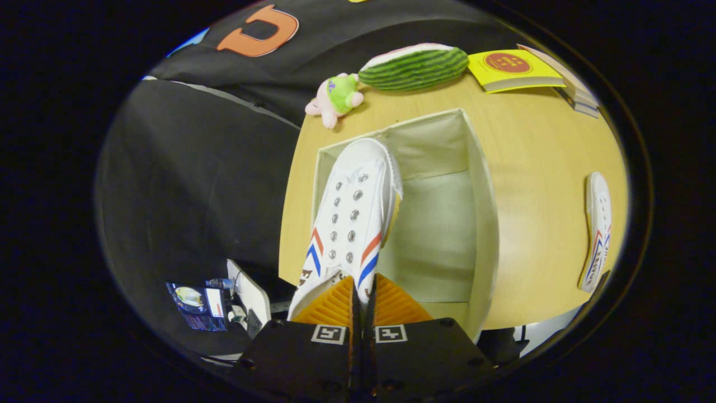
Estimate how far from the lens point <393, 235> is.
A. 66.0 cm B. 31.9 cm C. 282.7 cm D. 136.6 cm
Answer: B
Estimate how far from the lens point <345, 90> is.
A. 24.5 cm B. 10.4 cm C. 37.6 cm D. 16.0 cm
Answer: C
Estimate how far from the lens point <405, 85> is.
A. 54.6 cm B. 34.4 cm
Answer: B
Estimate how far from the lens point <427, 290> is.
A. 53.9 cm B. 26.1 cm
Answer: B
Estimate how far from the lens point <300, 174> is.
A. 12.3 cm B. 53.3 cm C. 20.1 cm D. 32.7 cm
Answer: B
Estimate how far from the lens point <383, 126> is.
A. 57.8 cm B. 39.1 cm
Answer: B
